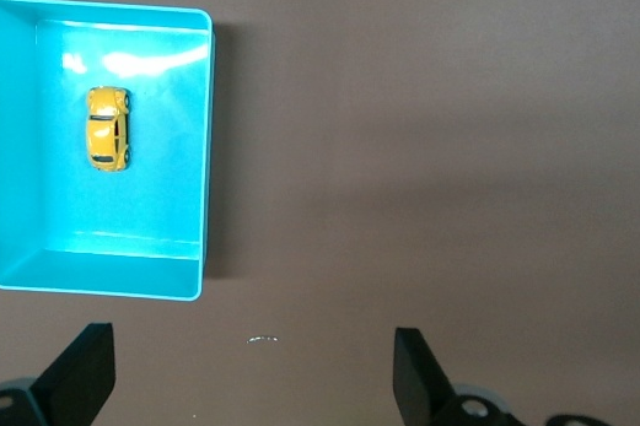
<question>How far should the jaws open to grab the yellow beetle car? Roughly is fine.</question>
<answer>approximately 5 cm</answer>
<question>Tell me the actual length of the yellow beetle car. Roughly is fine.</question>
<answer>approximately 10 cm</answer>
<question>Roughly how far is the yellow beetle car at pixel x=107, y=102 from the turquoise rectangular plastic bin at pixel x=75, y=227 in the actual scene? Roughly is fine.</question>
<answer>approximately 18 cm</answer>
